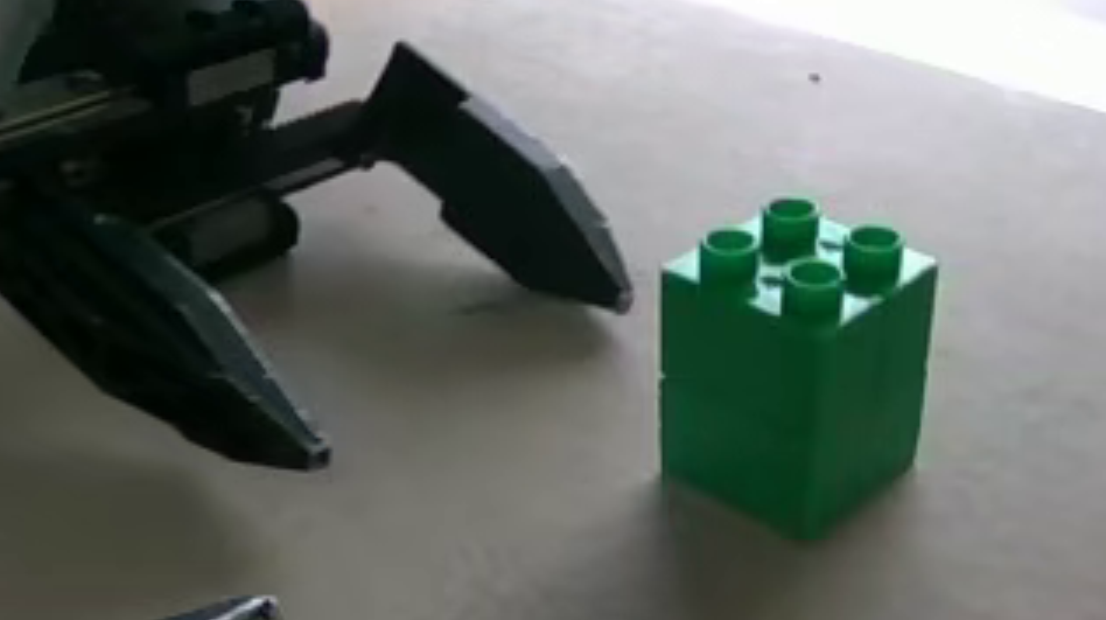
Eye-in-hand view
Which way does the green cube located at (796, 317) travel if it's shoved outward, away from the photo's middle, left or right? right
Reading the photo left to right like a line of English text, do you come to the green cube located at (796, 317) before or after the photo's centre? after
